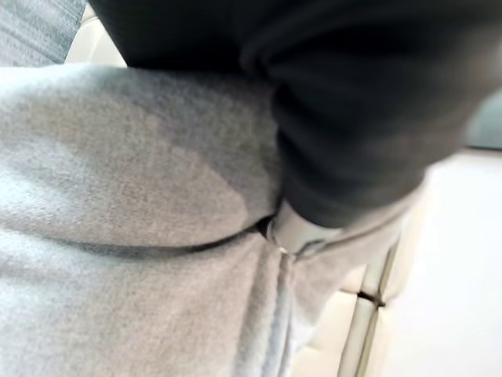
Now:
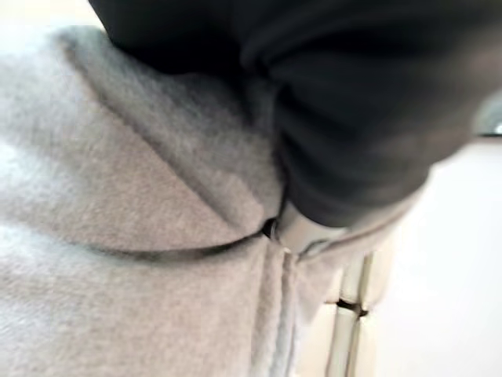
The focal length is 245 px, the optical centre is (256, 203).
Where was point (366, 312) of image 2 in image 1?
[384, 304]
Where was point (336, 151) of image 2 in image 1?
on the gripper
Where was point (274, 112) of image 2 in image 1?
on the gripper
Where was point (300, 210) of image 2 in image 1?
on the gripper
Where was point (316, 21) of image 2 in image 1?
on the gripper
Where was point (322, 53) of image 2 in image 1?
on the gripper
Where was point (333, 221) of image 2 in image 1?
on the gripper
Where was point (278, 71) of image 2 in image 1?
on the gripper
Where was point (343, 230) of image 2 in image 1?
on the gripper
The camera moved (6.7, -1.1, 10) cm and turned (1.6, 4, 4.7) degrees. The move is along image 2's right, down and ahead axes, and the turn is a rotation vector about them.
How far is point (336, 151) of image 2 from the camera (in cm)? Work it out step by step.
In image 1: it moves with the camera, so can't triangulate
Estimated depth ≈ 6.1 cm
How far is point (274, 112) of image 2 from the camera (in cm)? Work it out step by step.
In image 1: it moves with the camera, so can't triangulate
Estimated depth ≈ 6.7 cm
